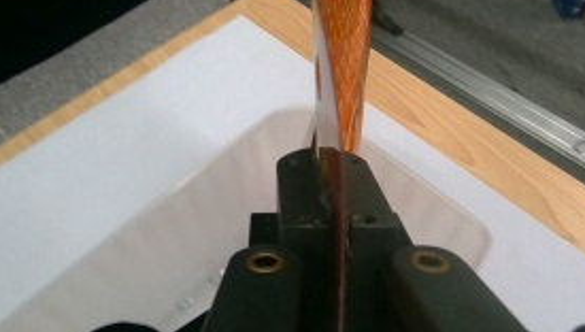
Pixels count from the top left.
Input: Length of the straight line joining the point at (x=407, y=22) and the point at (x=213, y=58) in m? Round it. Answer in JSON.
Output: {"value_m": 1.10}
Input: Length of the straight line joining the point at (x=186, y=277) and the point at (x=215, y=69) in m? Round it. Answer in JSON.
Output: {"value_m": 0.20}
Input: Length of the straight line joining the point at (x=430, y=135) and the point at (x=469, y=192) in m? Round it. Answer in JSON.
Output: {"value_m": 0.07}
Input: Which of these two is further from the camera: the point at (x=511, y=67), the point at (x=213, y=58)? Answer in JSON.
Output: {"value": "point at (x=511, y=67)"}
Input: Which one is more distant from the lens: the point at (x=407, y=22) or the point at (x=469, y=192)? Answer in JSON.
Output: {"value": "point at (x=407, y=22)"}
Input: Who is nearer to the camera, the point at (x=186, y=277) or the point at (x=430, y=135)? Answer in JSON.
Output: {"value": "point at (x=186, y=277)"}
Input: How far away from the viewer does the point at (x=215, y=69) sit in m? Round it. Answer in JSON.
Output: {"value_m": 0.40}
